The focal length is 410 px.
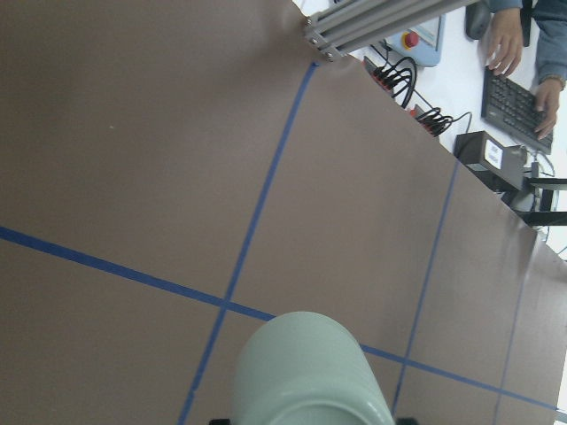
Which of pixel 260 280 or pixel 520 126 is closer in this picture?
pixel 260 280

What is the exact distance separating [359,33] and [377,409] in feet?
1.58

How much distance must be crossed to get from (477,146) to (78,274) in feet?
2.91

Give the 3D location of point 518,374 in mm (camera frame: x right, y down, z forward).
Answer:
(574, 392, 999)

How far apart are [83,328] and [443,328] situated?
2.110ft

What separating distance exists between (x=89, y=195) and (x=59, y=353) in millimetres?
153

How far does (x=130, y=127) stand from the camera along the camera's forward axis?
0.43m

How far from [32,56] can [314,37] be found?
0.34 metres

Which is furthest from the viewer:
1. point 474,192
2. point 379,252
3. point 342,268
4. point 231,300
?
point 474,192

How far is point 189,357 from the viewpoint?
469mm

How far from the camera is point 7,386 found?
36.3 centimetres

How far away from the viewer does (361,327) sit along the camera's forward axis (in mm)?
647

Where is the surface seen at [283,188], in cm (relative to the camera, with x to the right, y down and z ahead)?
(0.1, -3.5, 55.0)

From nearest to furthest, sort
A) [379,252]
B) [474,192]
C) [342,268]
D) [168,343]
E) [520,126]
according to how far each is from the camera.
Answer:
[168,343] → [342,268] → [379,252] → [474,192] → [520,126]

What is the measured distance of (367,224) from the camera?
652mm

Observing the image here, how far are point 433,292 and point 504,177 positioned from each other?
438 millimetres

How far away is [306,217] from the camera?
57.5 centimetres

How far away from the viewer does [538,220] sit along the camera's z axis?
1.13 meters

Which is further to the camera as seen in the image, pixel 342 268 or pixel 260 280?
pixel 342 268

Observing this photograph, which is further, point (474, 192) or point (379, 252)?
point (474, 192)

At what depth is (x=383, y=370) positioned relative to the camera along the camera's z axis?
2.232 feet

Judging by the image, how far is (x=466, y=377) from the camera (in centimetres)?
84.6

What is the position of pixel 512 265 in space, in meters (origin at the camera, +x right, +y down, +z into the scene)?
(0.538, 0.120, 0.965)
